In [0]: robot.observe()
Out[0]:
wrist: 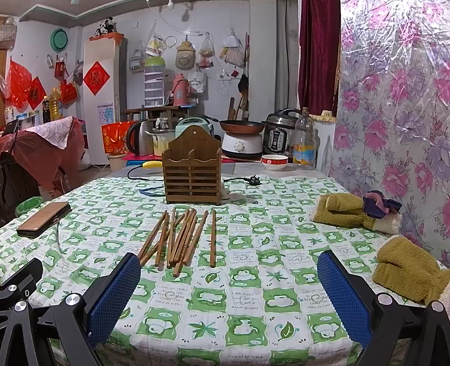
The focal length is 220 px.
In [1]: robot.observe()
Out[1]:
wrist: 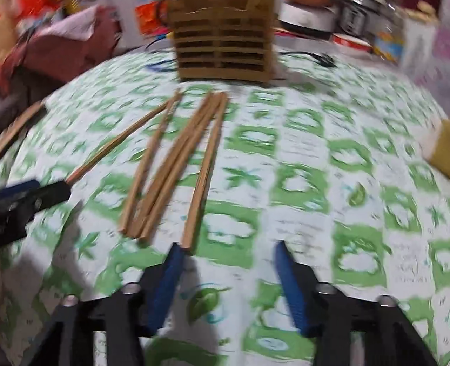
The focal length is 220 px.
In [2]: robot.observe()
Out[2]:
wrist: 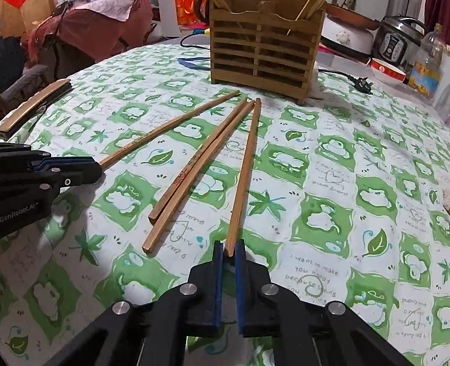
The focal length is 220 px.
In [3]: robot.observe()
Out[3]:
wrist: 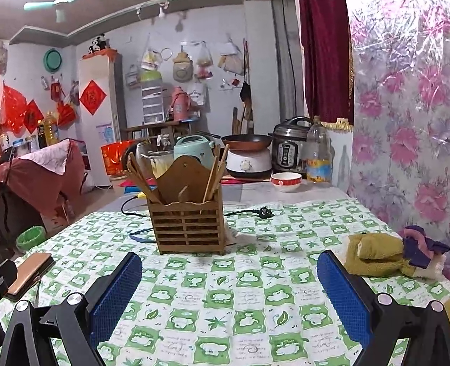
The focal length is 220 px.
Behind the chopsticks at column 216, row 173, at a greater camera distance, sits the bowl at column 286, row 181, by 40.4 centimetres.
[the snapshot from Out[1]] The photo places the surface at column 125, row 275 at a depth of 11.2 centimetres.
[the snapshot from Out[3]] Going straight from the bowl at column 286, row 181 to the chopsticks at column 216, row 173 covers 47.3 centimetres.
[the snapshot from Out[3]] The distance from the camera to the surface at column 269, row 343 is 20.5 centimetres.
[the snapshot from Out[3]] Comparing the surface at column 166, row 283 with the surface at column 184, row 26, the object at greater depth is the surface at column 184, row 26.
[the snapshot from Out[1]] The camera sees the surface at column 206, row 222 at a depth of 13.8 centimetres.
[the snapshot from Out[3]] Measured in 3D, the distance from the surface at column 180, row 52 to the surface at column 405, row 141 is 254.0 centimetres.
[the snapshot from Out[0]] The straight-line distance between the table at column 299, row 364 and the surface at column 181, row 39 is 295.7 centimetres.
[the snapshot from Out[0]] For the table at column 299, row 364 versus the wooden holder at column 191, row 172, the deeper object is the wooden holder.
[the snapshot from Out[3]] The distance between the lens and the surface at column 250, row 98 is 230.6 centimetres.
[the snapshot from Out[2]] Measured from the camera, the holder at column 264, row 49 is 23.7 centimetres away.
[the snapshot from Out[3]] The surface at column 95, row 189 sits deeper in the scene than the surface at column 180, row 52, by 35.8 centimetres.
